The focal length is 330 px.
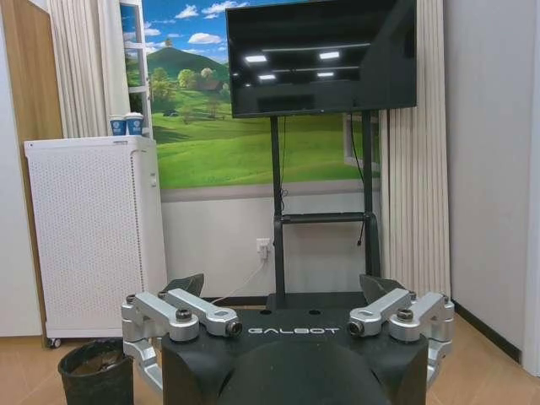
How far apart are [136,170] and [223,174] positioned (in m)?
0.593

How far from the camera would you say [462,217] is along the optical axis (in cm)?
177.7

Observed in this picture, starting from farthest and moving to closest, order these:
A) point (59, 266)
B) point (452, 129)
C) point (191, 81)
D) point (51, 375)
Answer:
point (191, 81), point (452, 129), point (59, 266), point (51, 375)

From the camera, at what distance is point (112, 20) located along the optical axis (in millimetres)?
1892

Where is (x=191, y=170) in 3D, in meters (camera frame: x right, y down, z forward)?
(-0.462, -0.216, 2.070)

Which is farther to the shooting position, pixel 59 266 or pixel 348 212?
pixel 348 212

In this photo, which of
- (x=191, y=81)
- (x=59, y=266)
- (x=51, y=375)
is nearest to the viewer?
(x=51, y=375)

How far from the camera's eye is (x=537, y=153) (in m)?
1.230

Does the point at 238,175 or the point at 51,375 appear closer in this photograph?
the point at 51,375

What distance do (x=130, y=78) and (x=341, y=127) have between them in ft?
4.358

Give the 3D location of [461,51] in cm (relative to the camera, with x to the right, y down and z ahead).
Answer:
(101.7, -80.1, 169.5)

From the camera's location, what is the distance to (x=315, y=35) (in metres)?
1.705

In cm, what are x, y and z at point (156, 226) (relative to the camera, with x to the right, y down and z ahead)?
(-59.7, 11.6, 180.5)

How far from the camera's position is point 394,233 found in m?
1.906

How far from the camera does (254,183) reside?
206.2 centimetres

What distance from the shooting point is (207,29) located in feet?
6.458

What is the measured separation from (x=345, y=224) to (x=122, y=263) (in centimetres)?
129.6

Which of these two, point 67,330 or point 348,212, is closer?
point 67,330

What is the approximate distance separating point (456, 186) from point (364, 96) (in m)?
0.723

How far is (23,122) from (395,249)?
2091 mm

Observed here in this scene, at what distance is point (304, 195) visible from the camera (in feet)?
6.754

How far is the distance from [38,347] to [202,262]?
3.170 ft

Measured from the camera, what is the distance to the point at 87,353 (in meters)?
1.168
